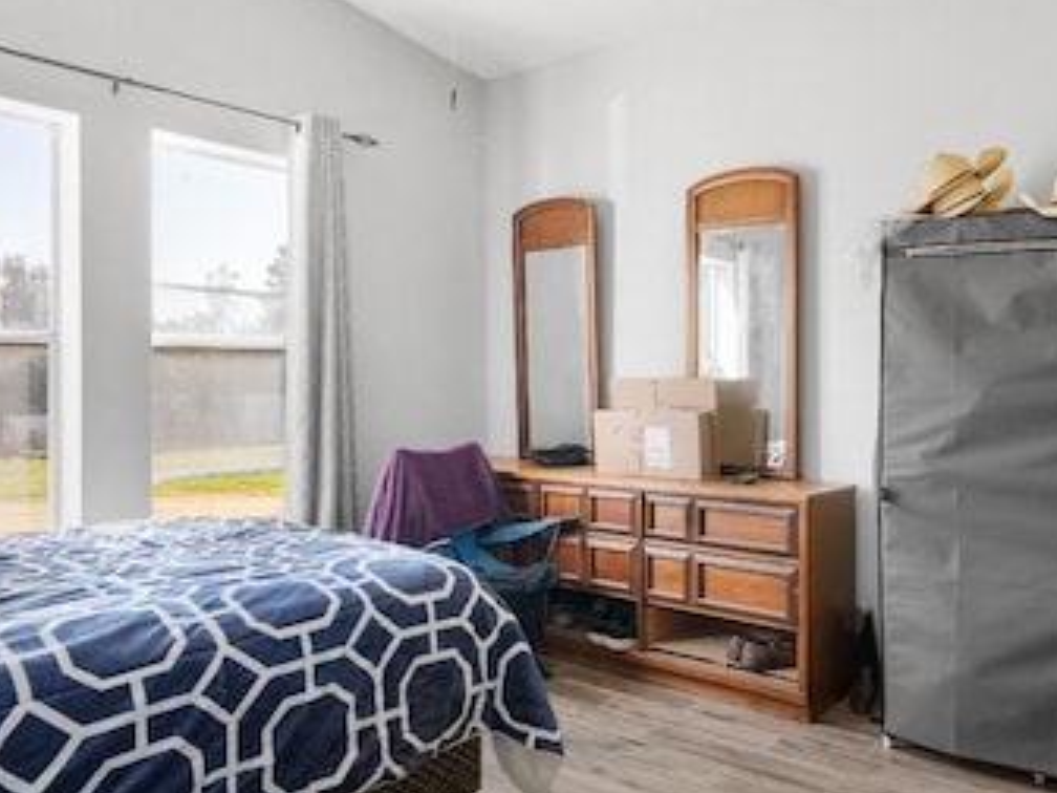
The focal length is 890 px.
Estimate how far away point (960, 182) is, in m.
2.839
